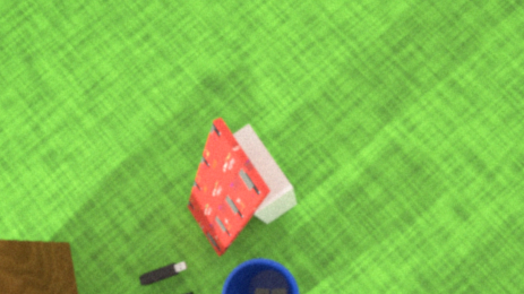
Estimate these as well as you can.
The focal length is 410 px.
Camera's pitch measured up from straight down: 16°
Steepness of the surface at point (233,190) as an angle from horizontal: 64°
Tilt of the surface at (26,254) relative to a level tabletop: 90°
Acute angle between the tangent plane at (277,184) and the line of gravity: 90°
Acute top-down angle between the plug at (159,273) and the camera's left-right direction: 19°
